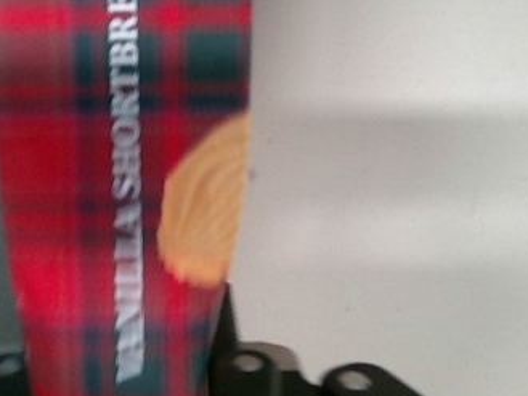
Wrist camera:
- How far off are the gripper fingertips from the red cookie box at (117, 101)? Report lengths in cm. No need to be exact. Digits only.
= 9
